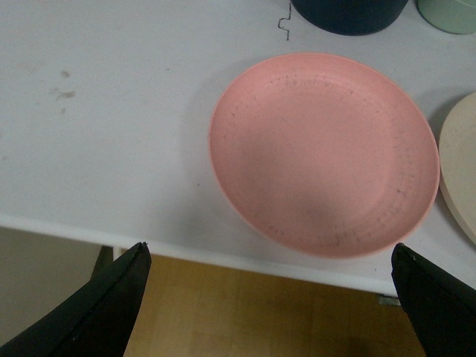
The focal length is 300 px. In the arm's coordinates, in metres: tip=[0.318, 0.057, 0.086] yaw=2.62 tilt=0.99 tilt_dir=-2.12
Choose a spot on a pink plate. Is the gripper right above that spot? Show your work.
Pink plate: pixel (324, 152)
Spot straight below the gripper: (221, 320)
Gap right in the image ~ 0.090 m
Gap up in the image ~ 0.142 m
Image right, in the arm's axes = (cos(yaw), sin(yaw)) = (cos(2.62), sin(2.62)) = (-0.867, 0.498)
Image up, in the arm's axes = (-sin(yaw), cos(yaw)) = (-0.498, -0.867)
Move = gap right * image right + gap up * image up = 0.090 * (-0.867, 0.498) + 0.142 * (-0.498, -0.867) = (-0.149, -0.078) m
New position = tip + move = (0.318, 0.057) + (-0.149, -0.078) = (0.169, -0.021) m
Distance to move = sqrt((-0.149)**2 + (-0.078)**2) = 0.168 m
Lined up (within 0.02 m)? 0.168 >= 0.02, so no
